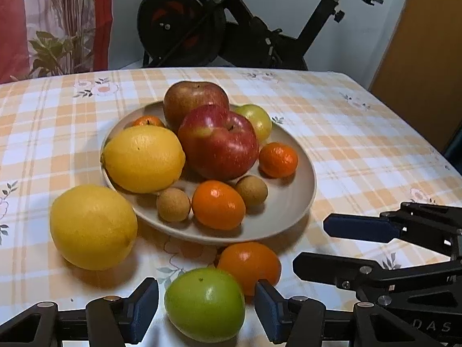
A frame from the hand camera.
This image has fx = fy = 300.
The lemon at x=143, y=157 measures 6.1 centimeters across.
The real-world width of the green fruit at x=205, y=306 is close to 4.3 centimeters.
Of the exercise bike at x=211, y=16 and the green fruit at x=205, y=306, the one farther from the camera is the exercise bike.
